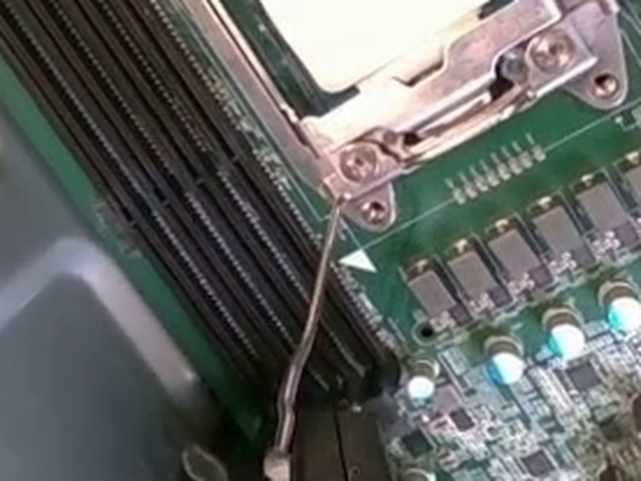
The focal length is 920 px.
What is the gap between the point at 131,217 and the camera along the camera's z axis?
0.217m

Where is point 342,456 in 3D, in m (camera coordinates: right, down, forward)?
(0.003, 0.032, 0.139)

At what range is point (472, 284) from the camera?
0.206 metres

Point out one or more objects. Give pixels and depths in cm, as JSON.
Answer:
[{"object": "thin lever", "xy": [312, 324], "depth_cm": 21.5}, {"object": "motherboard", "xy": [614, 252], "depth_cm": 20.3}, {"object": "socket", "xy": [572, 33], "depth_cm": 18.2}]

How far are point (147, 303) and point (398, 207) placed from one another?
0.069 metres

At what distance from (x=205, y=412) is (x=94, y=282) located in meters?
0.045

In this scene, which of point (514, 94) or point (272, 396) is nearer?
point (514, 94)

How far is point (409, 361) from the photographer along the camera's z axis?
22.3 centimetres

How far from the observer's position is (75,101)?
0.211 m

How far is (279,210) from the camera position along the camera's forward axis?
209 mm

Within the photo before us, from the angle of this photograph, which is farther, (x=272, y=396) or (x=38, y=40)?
(x=272, y=396)

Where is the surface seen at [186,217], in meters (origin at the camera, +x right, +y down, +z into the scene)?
(-0.032, -0.006, 0.214)

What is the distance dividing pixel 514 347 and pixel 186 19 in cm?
10.5

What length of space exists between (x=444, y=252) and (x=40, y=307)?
91 millimetres

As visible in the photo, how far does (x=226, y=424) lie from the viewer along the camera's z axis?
9.41 inches

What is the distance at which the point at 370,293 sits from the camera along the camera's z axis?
0.717 ft

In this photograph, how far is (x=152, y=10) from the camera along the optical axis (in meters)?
0.197
